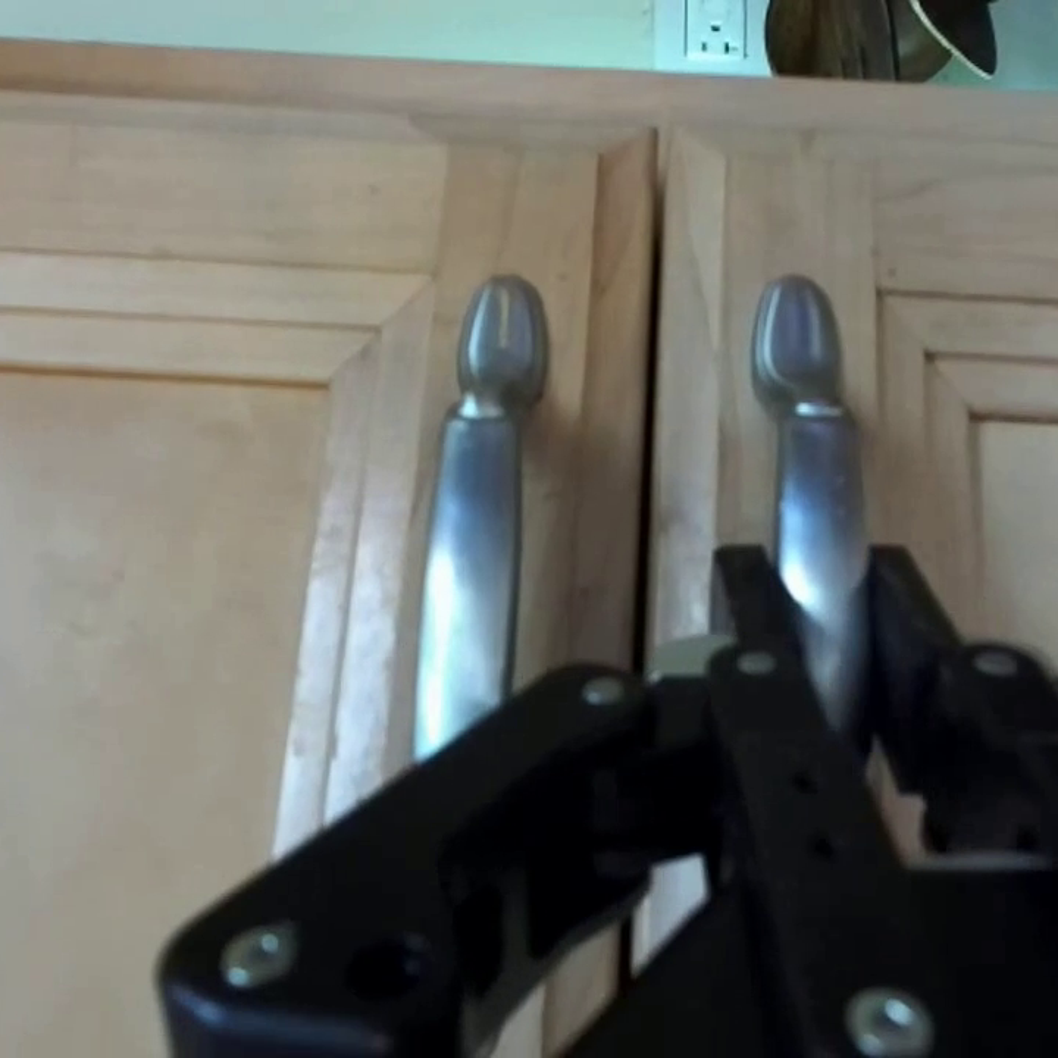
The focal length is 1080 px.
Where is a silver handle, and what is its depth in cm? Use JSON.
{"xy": [470, 585], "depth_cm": 15.8}
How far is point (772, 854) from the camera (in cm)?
8.8
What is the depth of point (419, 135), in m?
0.21
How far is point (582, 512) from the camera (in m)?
0.18
